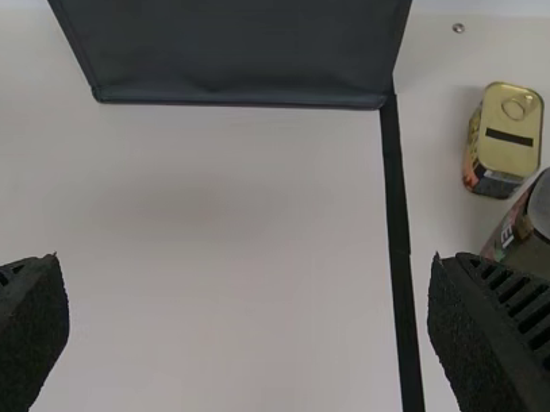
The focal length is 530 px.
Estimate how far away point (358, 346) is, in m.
0.438
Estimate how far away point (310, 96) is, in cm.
52.2
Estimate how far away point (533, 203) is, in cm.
36.1
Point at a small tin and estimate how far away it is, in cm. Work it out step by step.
Position in the image: (506, 127)
Endpoints: (497, 198), (512, 85)
Span in pixels = √((512 - 497)² + (198 - 85)²) = 114 px
Physical span ≈ 10.6 cm
Depth = focal length · physical span / span in pixels = 530 · 10.6 / 114 = 49.3 cm
